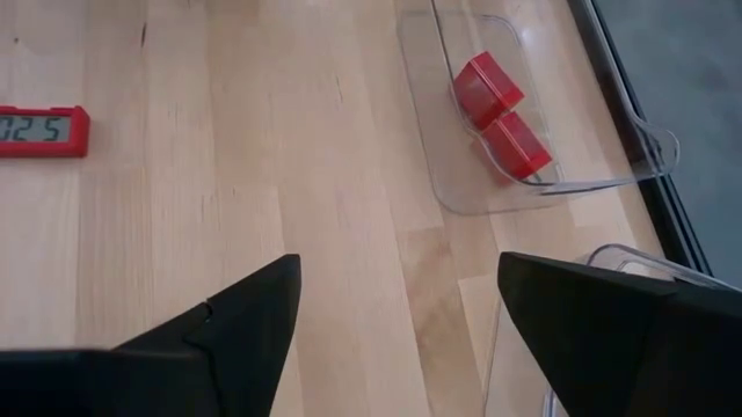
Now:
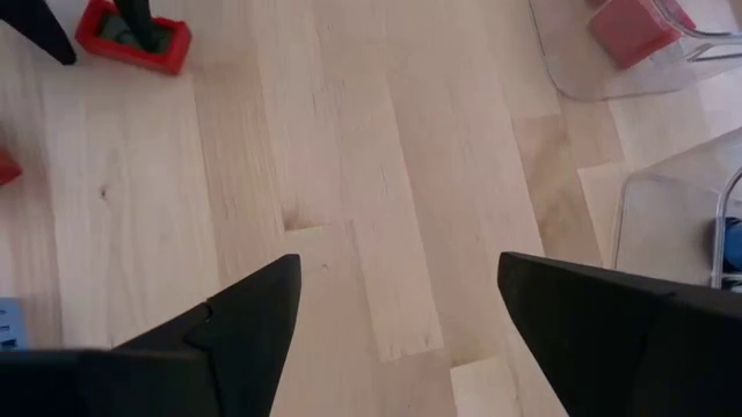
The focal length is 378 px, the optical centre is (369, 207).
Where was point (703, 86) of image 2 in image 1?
[573, 203]
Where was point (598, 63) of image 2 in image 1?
[481, 180]
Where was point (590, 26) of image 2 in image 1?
[474, 144]
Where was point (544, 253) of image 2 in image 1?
[420, 365]
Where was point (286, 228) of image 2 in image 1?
hidden
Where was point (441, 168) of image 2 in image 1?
[323, 278]
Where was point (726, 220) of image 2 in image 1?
hidden
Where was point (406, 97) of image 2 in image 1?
[294, 208]
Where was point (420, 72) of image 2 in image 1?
[311, 184]
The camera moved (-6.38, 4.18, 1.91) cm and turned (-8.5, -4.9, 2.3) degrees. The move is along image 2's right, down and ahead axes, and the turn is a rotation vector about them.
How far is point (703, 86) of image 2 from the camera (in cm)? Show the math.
Same point in image 1: (573, 203)
Lens distortion: small
Corrected for the turn = (573, 203) rotated by (8.5, 4.9, -2.3) degrees = (619, 135)
Parallax in x = 619 - 703 = -84 px
Pixels from centre = 619 - 369 = 250 px
Depth = (focal length * move right - pixels from centre * move ahead) / parallax = (378 * (-6.38) - 250 * 1.91) / (-84) = (-2411.64 - 477.5) / (-84) = -2889.14 / (-84) = 34.4 cm
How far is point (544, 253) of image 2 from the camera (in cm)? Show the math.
Same point in image 1: (420, 365)
Lens distortion: small
Corrected for the turn = (420, 365) rotated by (8.5, 4.9, -2.3) degrees = (455, 302)
Parallax in x = 455 - 544 = -89 px
Pixels from centre = 455 - 369 = 86 px
Depth = (focal length * move right - pixels from centre * move ahead) / parallax = (378 * (-6.38) - 86 * 1.91) / (-89) = (-2411.64 - 164.26) / (-89) = -2575.9 / (-89) = 28.9 cm
